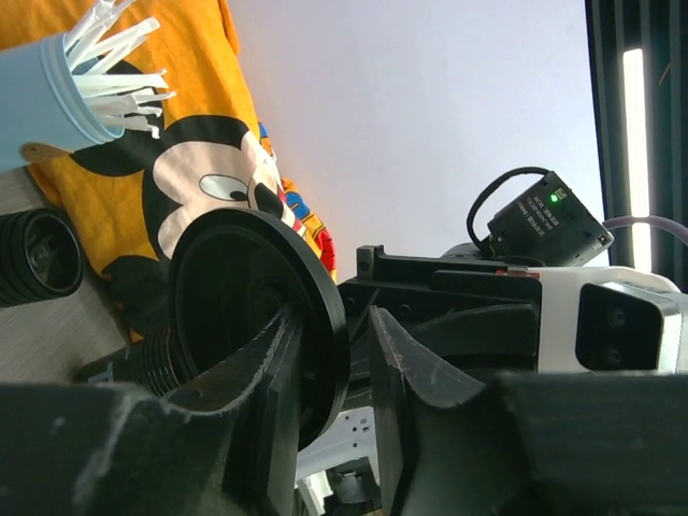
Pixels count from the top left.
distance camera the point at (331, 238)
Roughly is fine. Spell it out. Seven hundred ninety-six millimetres
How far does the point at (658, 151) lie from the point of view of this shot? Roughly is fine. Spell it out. One thousand eight hundred thirty-one millimetres
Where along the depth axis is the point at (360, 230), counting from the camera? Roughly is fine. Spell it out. Seven hundred ninety-nine millimetres
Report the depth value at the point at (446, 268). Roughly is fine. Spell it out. Two hundred twenty-two millimetres
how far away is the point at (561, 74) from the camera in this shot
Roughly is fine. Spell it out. Seven hundred sixty-three millimetres
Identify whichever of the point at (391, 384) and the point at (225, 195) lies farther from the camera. The point at (225, 195)
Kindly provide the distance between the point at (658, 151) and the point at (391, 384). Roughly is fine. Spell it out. Two thousand two hundred seventy-seven millimetres
